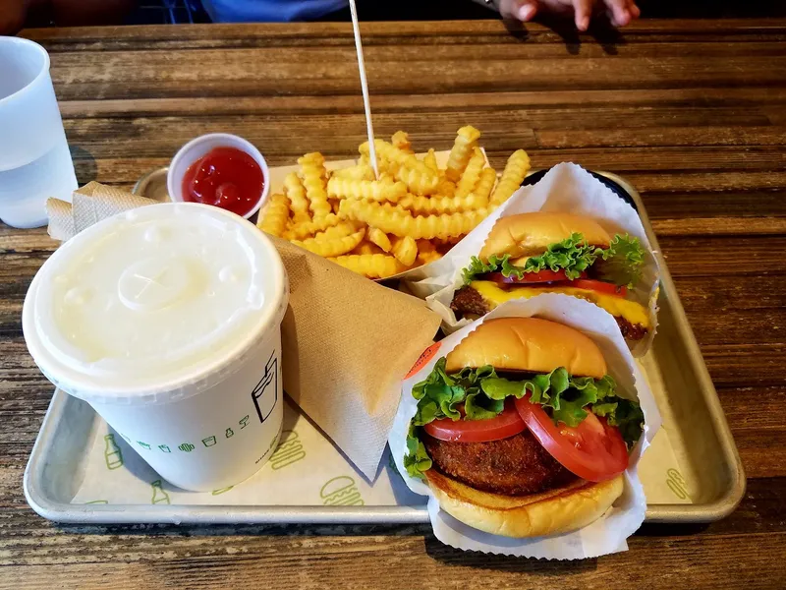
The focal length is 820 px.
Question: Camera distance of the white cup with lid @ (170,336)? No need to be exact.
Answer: 30 cm

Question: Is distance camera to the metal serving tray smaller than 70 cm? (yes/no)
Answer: yes

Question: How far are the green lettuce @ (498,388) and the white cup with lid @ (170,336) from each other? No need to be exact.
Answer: 13 cm

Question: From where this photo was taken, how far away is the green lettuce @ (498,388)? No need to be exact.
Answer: 34 cm

